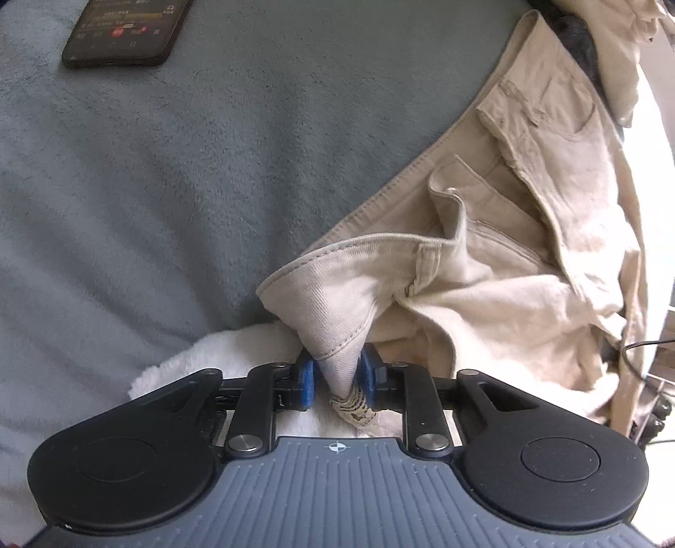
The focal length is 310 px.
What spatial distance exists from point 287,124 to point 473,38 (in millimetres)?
167

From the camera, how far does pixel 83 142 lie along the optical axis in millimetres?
104

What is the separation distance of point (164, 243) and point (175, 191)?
0.079 feet

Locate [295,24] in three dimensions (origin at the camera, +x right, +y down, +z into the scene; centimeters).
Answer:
(-2.3, -14.0, 13.0)

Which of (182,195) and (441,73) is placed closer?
(182,195)

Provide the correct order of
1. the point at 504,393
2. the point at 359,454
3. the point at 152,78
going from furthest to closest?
the point at 152,78 → the point at 504,393 → the point at 359,454

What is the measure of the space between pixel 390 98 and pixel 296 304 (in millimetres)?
124

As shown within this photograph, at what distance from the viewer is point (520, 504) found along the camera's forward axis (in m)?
0.042

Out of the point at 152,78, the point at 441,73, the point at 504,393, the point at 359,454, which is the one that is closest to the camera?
the point at 359,454

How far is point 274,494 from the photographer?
0.164 ft

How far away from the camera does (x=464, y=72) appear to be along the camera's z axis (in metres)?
0.170

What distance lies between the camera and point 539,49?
0.547 ft

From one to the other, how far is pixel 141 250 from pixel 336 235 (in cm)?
9.5

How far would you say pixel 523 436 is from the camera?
0.199 feet

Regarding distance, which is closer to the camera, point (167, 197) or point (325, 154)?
point (167, 197)

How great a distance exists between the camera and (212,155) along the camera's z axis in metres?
0.131

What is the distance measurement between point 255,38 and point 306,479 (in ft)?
0.596

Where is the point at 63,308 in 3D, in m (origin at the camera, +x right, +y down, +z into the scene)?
(-0.133, 0.012, 0.112)

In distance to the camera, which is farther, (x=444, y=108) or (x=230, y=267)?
(x=444, y=108)

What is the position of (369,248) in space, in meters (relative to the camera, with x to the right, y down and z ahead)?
(0.013, -0.015, 0.136)

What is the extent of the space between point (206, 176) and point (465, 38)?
0.203 m

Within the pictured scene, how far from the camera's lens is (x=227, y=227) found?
140mm

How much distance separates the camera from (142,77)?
0.109 meters
